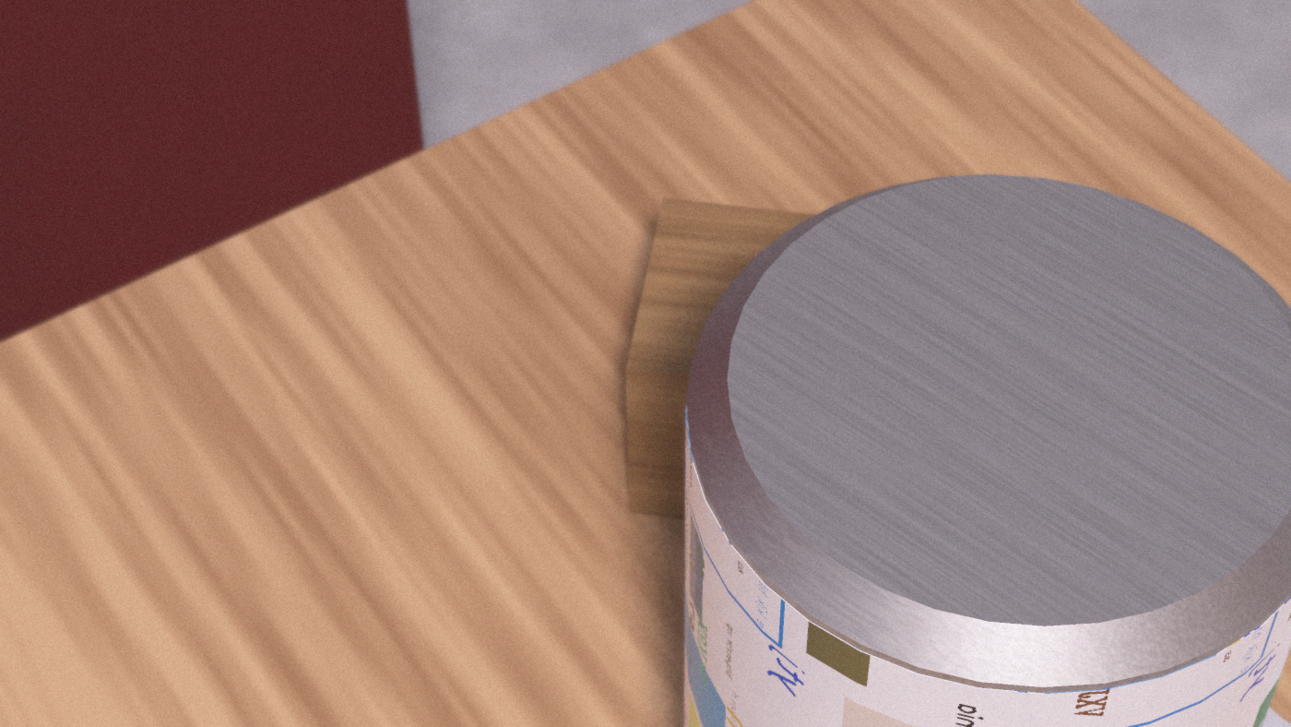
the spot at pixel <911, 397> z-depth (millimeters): 233
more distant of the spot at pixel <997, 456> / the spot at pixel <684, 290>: spot at pixel <684, 290>
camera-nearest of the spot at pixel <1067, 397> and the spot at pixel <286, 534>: spot at pixel <1067, 397>
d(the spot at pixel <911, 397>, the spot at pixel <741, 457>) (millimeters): 18
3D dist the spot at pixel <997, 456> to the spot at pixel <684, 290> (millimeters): 135
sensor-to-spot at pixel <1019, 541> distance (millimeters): 221
